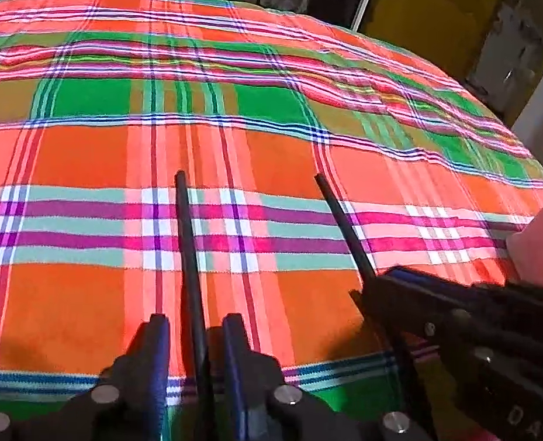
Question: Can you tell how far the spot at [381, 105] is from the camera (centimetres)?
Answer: About 28.9 centimetres.

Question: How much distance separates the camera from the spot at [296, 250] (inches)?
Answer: About 6.4 inches.

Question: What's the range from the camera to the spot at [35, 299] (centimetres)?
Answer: About 10.5 centimetres.

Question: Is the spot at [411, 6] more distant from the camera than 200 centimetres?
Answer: No.

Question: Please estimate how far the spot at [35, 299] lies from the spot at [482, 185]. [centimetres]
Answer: About 33.2 centimetres.

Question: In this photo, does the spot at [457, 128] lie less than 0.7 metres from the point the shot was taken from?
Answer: Yes.

